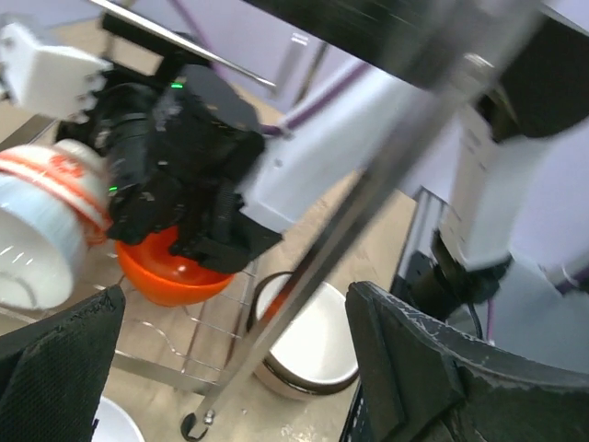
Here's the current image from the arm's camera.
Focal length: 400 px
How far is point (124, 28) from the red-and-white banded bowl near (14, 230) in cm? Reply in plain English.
Somewhere around 17.1 cm.
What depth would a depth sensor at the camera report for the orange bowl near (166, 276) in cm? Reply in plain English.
Close to 31.7 cm.
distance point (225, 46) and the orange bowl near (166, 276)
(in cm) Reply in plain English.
About 61.4 cm, straight-line.
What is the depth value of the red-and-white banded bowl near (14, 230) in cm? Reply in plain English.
The depth is 26.7 cm.
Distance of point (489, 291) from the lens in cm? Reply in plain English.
Its depth is about 46.5 cm.
